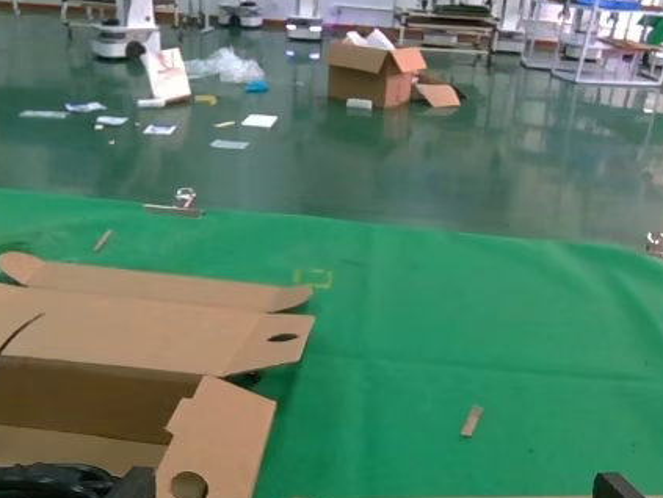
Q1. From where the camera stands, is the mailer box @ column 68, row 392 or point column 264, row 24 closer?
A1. mailer box @ column 68, row 392

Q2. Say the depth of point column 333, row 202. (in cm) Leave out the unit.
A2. 270.6

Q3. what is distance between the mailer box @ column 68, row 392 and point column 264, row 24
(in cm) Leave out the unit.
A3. 586.8

